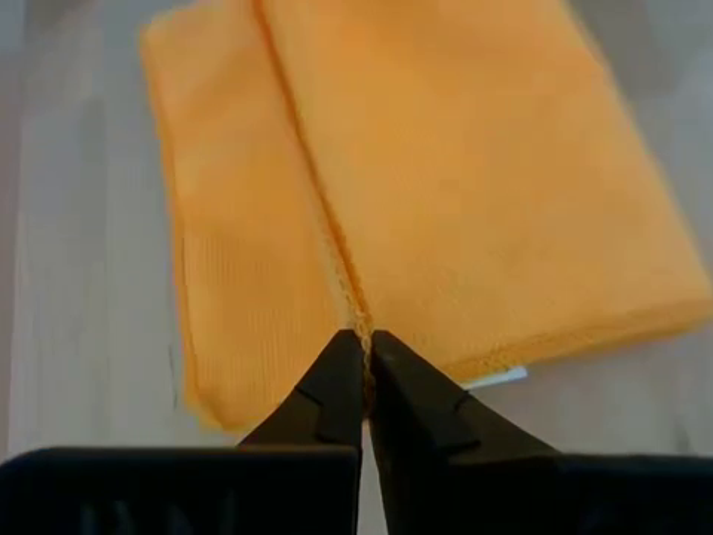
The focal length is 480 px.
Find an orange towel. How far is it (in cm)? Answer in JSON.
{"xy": [418, 195], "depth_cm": 16.8}
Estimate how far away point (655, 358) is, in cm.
15.4
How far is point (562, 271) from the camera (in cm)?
15.0
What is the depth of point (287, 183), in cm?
18.9
